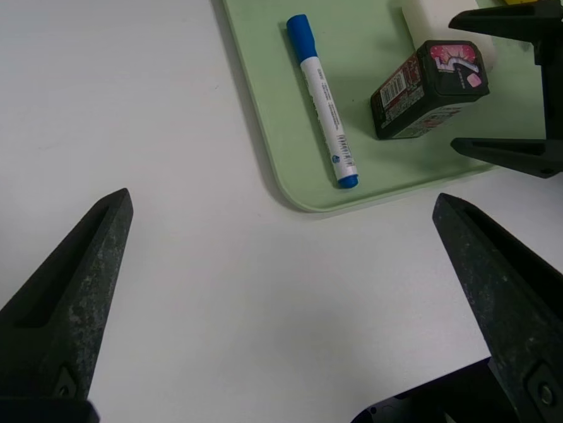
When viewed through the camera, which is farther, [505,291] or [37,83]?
[37,83]

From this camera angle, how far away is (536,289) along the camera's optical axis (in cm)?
9.2

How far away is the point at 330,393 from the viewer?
0.290 metres

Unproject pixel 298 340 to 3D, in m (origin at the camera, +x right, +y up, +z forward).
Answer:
(0.012, -0.092, 0.291)

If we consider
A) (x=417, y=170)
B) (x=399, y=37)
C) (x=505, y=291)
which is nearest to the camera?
(x=505, y=291)

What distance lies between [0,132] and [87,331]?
24.6 centimetres

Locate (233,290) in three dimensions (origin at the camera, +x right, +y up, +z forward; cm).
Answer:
(-3.4, -5.6, 28.5)

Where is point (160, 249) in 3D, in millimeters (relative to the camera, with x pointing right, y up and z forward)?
(-84, -26, 277)

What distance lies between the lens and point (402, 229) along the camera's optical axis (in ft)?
1.096

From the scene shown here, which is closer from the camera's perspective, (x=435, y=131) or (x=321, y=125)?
(x=321, y=125)

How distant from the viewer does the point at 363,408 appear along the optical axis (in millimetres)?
295

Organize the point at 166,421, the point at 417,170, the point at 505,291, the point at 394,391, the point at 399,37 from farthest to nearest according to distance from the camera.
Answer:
the point at 399,37 → the point at 417,170 → the point at 394,391 → the point at 166,421 → the point at 505,291

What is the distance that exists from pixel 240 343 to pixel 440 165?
0.221 metres

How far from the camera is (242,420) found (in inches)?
10.59

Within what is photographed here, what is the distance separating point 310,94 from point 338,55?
0.171 ft

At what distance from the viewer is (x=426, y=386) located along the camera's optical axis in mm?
317

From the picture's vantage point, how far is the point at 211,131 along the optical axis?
12.03 inches

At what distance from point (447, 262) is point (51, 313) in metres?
0.319

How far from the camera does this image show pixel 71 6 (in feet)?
0.969

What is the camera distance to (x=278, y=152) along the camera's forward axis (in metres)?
0.315

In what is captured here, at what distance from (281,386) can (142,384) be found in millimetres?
94

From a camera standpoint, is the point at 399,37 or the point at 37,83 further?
the point at 399,37

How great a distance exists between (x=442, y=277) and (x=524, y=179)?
0.128 m
